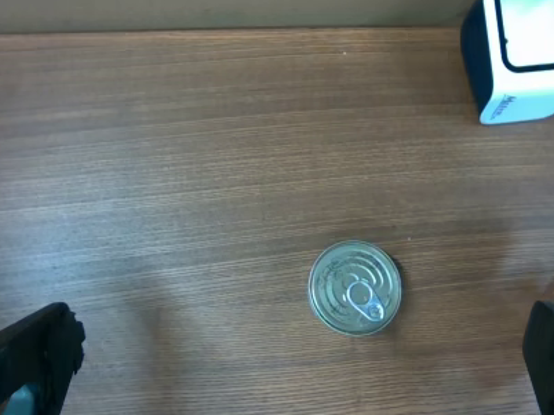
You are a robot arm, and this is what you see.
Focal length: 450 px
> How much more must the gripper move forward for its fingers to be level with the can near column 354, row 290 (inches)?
8.2
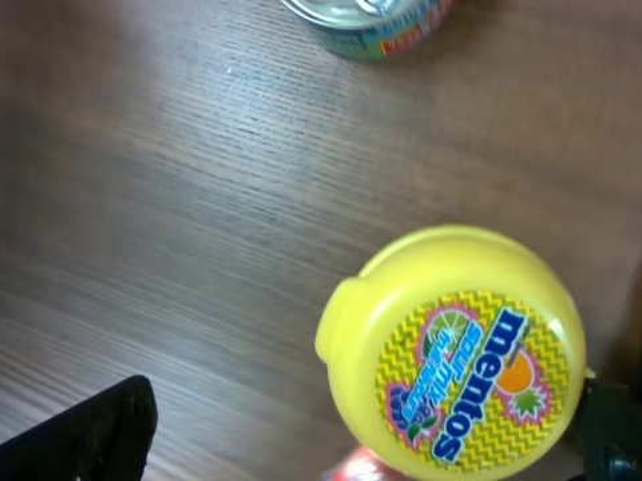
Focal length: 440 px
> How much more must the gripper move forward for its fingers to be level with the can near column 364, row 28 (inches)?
3.8
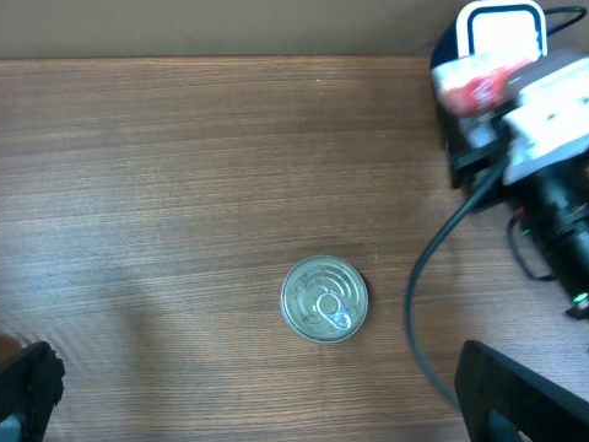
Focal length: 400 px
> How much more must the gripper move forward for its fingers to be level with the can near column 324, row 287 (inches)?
8.5
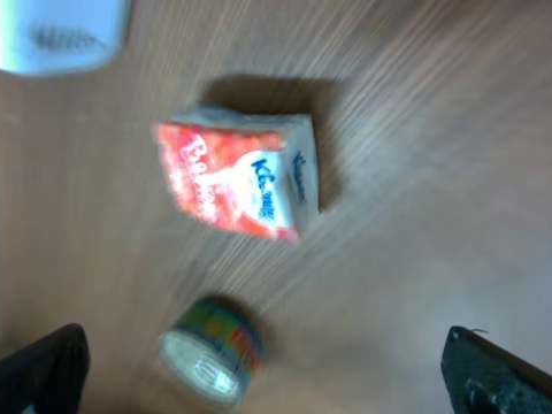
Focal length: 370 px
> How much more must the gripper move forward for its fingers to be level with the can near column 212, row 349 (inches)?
4.3
